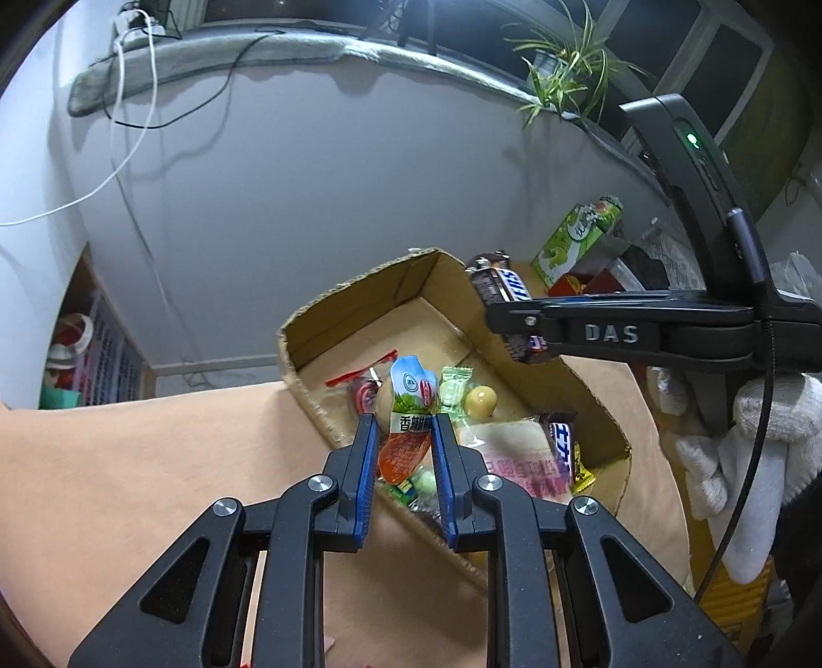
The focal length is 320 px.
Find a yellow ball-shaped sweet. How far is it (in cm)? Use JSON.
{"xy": [482, 400], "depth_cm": 24.4}
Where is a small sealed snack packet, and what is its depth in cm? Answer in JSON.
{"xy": [407, 427], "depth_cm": 10.6}
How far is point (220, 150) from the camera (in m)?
0.35
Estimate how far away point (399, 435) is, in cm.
10.5
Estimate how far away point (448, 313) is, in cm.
29.5
